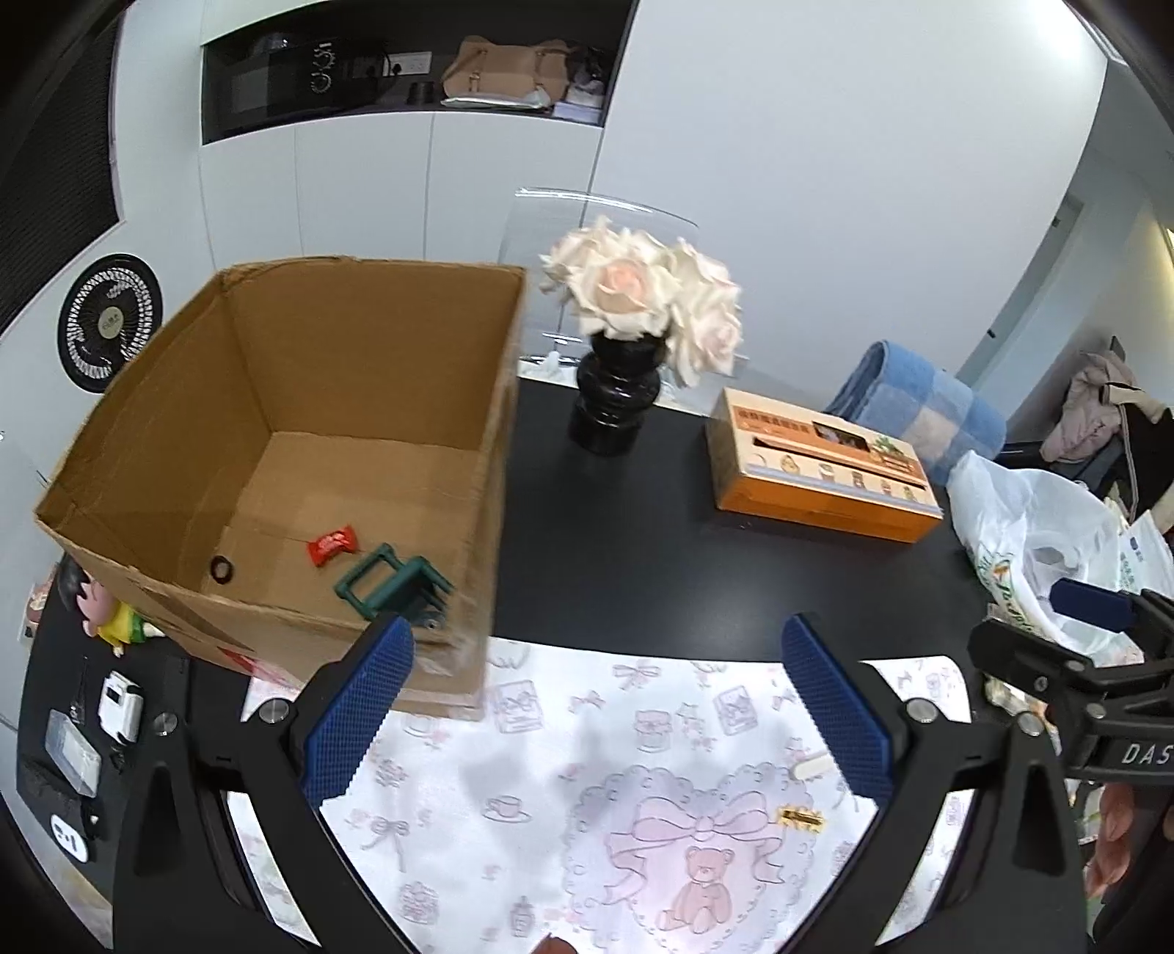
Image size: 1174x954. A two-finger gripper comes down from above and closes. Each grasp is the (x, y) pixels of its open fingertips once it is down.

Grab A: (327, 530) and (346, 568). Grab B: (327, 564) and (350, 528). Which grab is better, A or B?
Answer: A

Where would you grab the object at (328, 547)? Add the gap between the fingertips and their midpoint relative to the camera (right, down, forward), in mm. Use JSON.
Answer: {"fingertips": [[328, 531], [339, 567]], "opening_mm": 41, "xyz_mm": [-235, 57, 350]}

